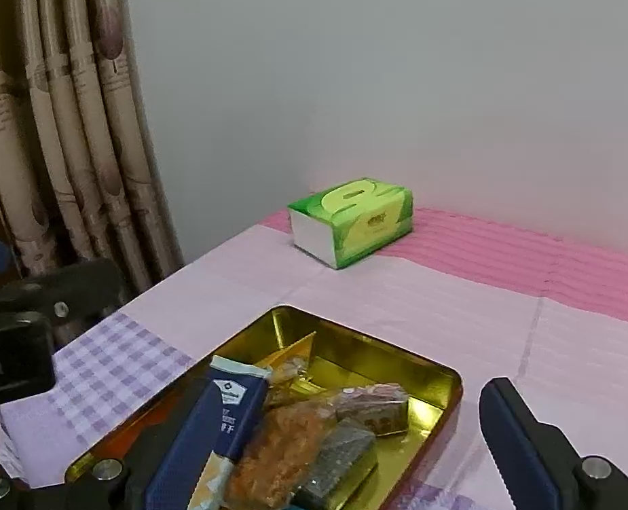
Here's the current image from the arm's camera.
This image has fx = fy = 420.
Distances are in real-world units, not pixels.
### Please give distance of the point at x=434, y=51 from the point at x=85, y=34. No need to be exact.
31 inches

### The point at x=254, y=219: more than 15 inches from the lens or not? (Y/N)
Y

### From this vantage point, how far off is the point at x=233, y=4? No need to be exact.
26 inches

